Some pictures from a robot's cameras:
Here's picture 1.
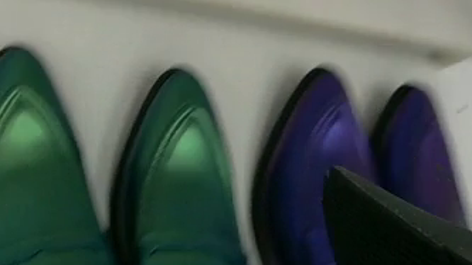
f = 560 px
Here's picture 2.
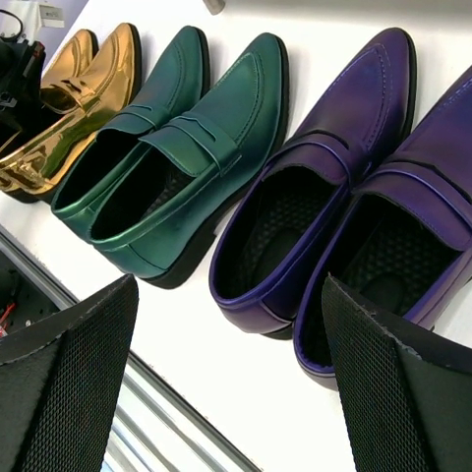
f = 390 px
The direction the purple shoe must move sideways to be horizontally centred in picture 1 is left.
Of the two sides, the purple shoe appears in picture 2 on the right.
